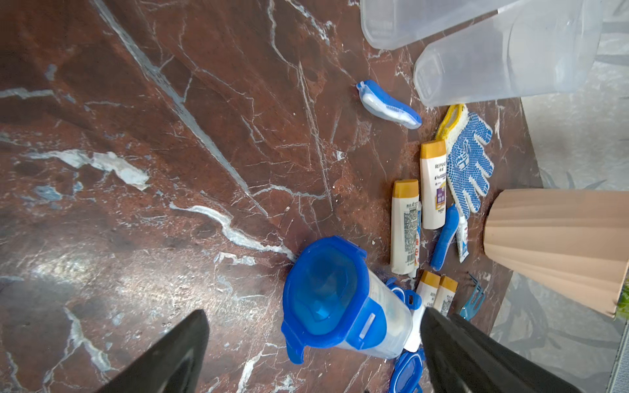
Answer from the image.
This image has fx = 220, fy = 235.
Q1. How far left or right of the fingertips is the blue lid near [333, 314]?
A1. 1.6 cm to the right

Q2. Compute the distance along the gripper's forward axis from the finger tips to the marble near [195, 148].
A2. 10.2 cm

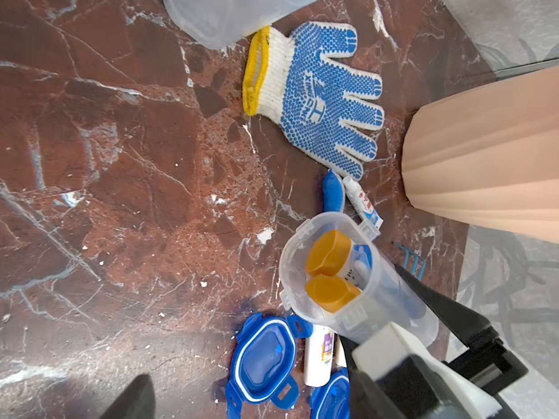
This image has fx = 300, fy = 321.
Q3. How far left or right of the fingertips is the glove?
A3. 5.3 cm to the right

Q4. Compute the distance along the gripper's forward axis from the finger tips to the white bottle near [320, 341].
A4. 18.4 cm

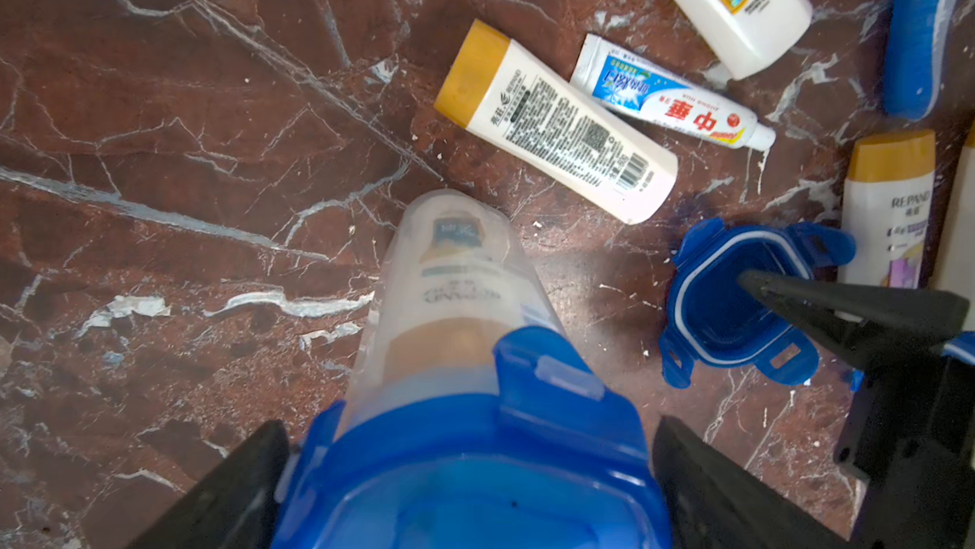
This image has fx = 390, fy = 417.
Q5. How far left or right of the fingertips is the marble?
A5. 14.3 cm to the left

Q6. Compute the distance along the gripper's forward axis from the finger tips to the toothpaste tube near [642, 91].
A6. 13.6 cm

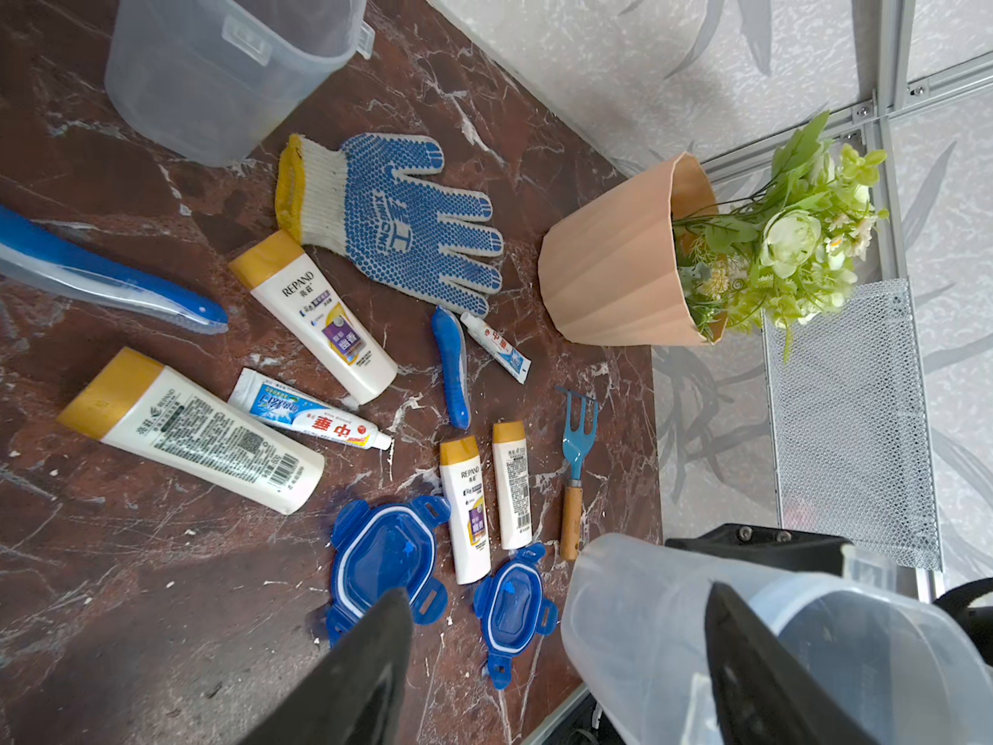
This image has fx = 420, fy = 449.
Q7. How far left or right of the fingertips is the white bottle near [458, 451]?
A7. 8.7 cm to the left

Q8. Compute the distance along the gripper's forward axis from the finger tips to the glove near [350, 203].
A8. 28.6 cm

